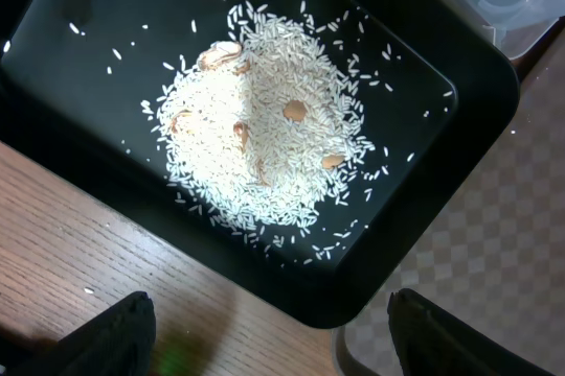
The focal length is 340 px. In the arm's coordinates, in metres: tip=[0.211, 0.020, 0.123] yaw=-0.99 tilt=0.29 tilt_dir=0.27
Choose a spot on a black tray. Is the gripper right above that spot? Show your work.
Black tray: at (82, 100)
Where the gripper would land: (250, 204)
Offset right in the image: about -0.102 m
Offset up in the image: about 0.066 m
Image right, in the arm's axes = (cos(yaw), sin(yaw)) = (cos(-0.99), sin(-0.99)) = (0.549, -0.836)
Image up, in the arm's axes = (-sin(yaw), cos(yaw)) = (0.836, 0.549)
Move = offset right * image right + offset up * image up = -0.102 * (0.549, -0.836) + 0.066 * (0.836, 0.549) = (-0.001, 0.122) m
Goal = tip + move = (0.211, 0.020) + (-0.001, 0.122) = (0.210, 0.142) m
Length of the move = sqrt((-0.001)^2 + 0.122^2) = 0.122 m
Lined up (within 0.02 m)? 0.122 >= 0.02, so no
